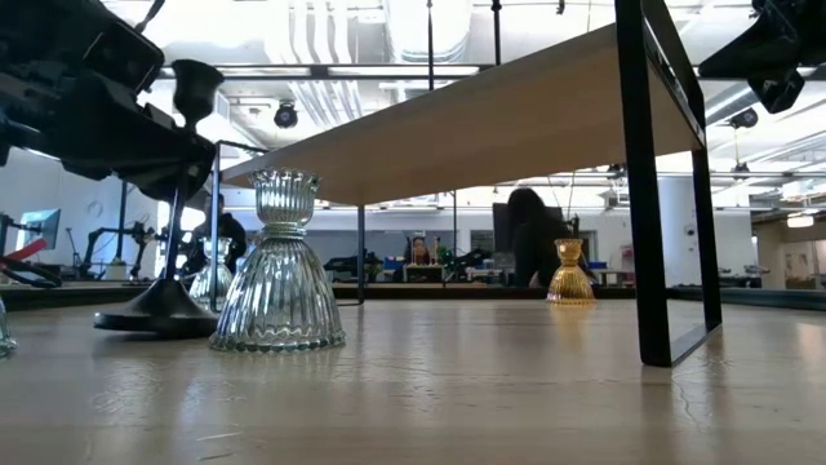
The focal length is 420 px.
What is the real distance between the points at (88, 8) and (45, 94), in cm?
6.6
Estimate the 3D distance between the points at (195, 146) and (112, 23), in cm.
11.5
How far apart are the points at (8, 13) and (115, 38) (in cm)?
8.2
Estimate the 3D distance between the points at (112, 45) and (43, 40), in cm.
6.6
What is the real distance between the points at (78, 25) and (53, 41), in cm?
5.0
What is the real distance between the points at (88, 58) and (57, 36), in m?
0.063
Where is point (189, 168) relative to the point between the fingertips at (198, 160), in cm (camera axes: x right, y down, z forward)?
-0.7, 0.5, 0.3
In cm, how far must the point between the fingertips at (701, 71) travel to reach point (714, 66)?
1.3
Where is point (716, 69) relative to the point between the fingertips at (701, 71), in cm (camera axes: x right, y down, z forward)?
0.6, 0.3, -1.4
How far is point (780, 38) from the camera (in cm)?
40.7
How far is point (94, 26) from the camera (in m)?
0.280
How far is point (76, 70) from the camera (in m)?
0.281
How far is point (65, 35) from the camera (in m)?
0.285
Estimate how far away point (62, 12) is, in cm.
31.3
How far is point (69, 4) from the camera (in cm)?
31.5
